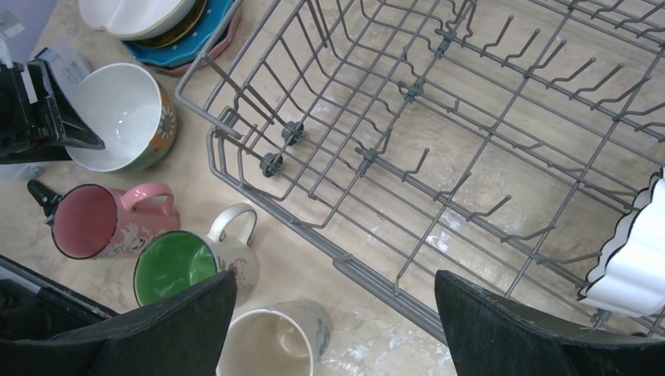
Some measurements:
Operator: Sideways adjustment for the white fluted dish @ x=635, y=250 (mm)? Format: JSON Use signs: + is right.
Robot: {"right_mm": 232}
Operator: Give the depth of the white fluted dish @ x=635, y=250 relative to the camera. In mm, please. Format: JSON
Robot: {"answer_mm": 259}
